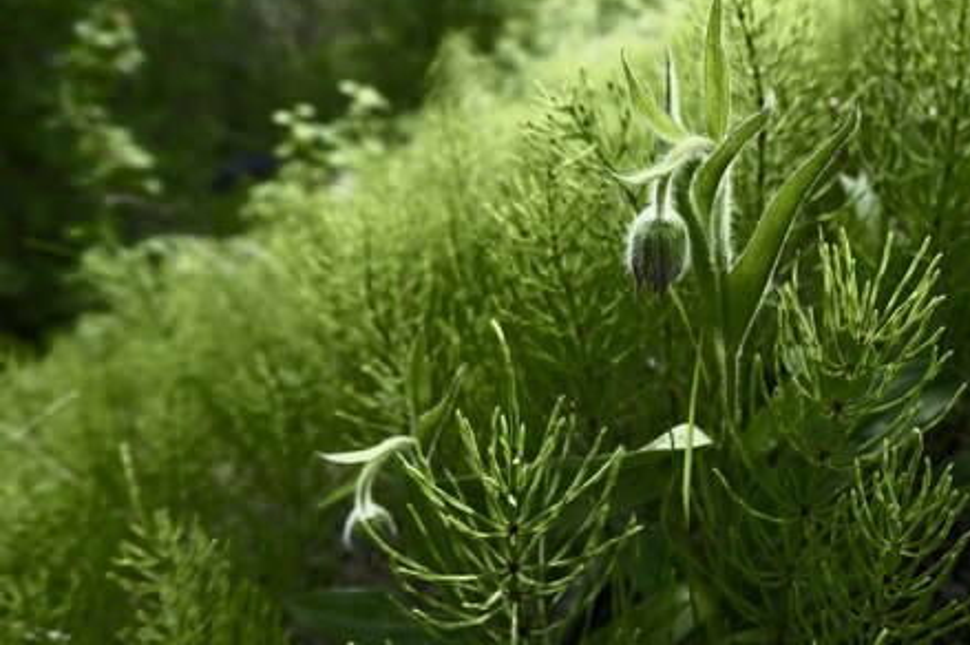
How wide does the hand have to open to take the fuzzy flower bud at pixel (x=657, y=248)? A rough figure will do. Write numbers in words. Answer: two centimetres
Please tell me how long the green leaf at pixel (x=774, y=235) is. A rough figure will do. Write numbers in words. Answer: nine centimetres
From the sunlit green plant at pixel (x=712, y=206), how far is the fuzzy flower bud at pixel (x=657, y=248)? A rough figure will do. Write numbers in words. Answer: four centimetres
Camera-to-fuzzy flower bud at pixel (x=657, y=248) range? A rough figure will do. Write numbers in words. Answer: fifty-three centimetres
